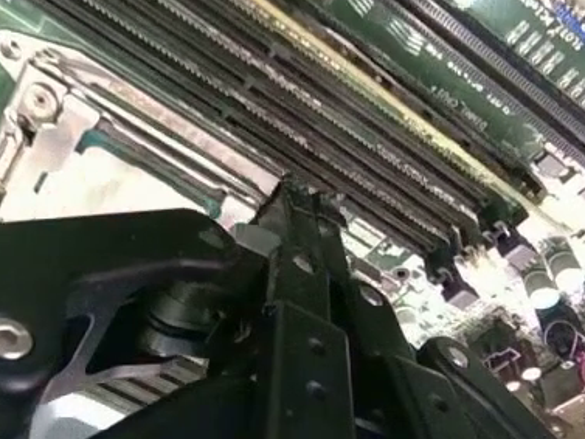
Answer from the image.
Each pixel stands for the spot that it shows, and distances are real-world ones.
Q1. From the point at (483, 221), how far is the point at (151, 103)? Tell me briefly.
A1. Best guess: 9 cm.

Q2. Estimate the distance from the camera to the point at (483, 221). Tell me briefly.
A2. Somewhere near 17 cm.

Q3. At what distance from the camera does the point at (151, 103) appear? Tell me briefly.
A3. Looks like 16 cm.

Q4. How far is it from the point at (565, 256) over to the point at (297, 53)? Tell me briefly.
A4. Somewhere around 10 cm.

Q5. How far does the camera sit from the point at (565, 256)? Tell me briefly.
A5. 18 cm or so.

